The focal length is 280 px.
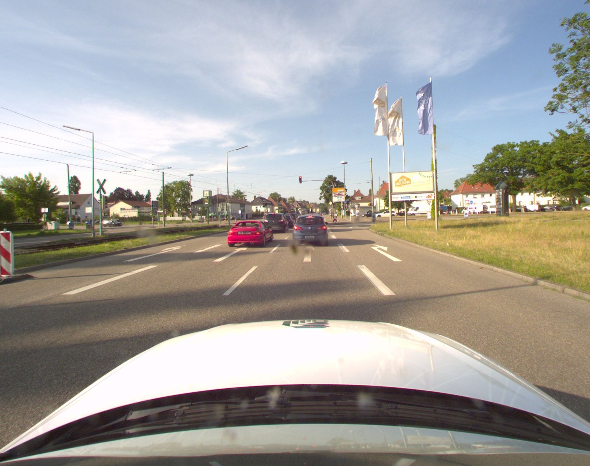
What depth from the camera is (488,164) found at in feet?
171

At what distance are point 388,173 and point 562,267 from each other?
1497 cm

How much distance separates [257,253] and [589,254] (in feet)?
35.9

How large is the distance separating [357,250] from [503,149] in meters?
56.1

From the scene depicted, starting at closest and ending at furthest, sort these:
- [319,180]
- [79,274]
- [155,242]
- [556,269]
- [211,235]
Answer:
1. [556,269]
2. [79,274]
3. [155,242]
4. [211,235]
5. [319,180]

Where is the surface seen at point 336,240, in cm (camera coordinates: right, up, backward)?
(237, -39, -1581)

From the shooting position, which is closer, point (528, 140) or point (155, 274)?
point (155, 274)

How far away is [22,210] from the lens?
167 ft

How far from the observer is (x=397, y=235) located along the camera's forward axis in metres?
16.5

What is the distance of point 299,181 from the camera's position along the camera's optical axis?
151 ft

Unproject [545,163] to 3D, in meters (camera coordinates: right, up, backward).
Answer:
(34.59, 9.52, -37.36)

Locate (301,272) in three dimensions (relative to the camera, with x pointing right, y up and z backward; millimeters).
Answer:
(176, -1009, -7578)

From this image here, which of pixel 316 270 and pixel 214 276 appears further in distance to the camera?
pixel 316 270

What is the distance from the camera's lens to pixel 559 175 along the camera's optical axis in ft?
116

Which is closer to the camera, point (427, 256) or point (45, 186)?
point (427, 256)

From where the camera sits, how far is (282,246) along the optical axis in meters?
13.5

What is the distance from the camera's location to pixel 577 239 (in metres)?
11.9

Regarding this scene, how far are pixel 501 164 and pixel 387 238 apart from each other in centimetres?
4820

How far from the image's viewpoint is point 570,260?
796cm

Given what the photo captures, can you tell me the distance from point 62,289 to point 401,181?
19973 millimetres

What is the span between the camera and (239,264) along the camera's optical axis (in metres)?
8.60

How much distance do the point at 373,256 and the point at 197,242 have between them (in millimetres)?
10154

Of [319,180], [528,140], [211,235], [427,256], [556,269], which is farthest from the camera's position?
[528,140]
